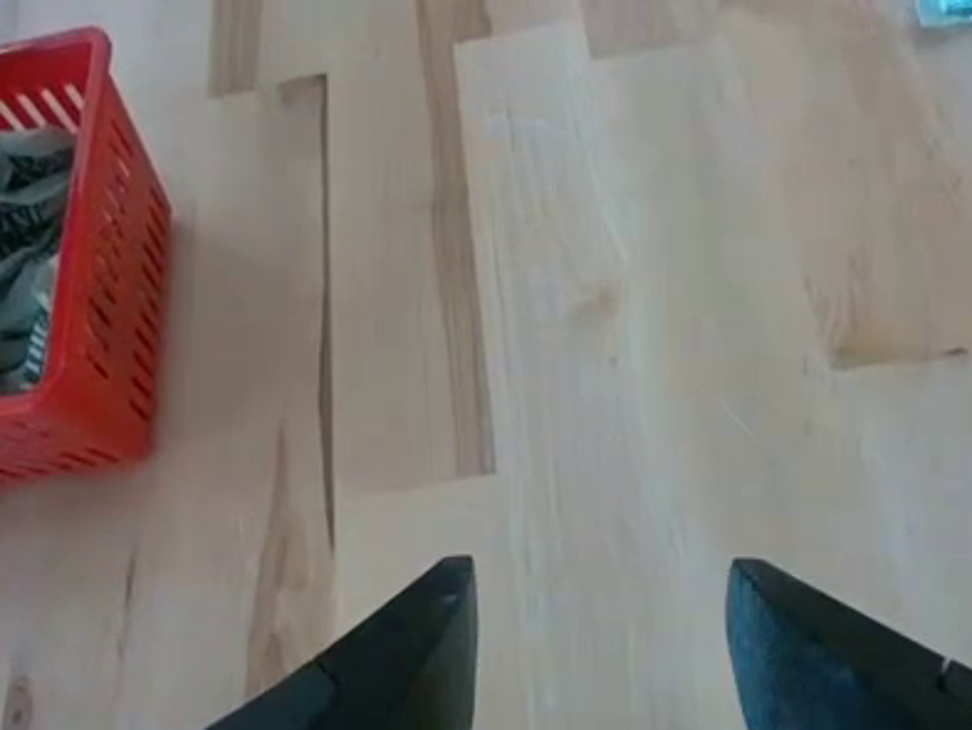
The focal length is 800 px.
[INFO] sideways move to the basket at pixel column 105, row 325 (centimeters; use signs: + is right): -11.5
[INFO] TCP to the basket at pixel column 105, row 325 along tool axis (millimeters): 97
